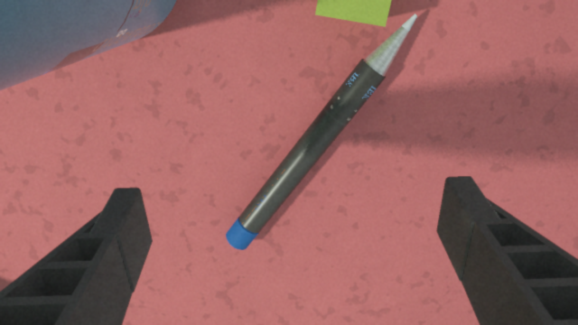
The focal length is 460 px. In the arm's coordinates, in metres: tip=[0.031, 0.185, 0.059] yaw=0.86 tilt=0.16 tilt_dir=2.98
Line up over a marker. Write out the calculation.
Marker: pixel (317, 139)
Going straight down, the gripper lands at: (301, 144)
Error right in the image: about 0.007 m
Error up in the image: about 0.002 m
Image right, in the arm's axes = (cos(yaw), sin(yaw)) = (cos(0.86), sin(0.86)) = (0.652, 0.758)
Image up, in the arm's axes = (-sin(yaw), cos(yaw)) = (-0.758, 0.652)
Move = error right * image right + error up * image up = 0.007 * (0.652, 0.758) + 0.002 * (-0.758, 0.652) = (0.003, 0.007) m
New position = tip + move = (0.031, 0.185) + (0.003, 0.007) = (0.034, 0.192) m
Distance to move = sqrt(0.003^2 + 0.007^2) = 0.008 m
Lined up already (within 0.02 m)? 0.008 < 0.02, so yes
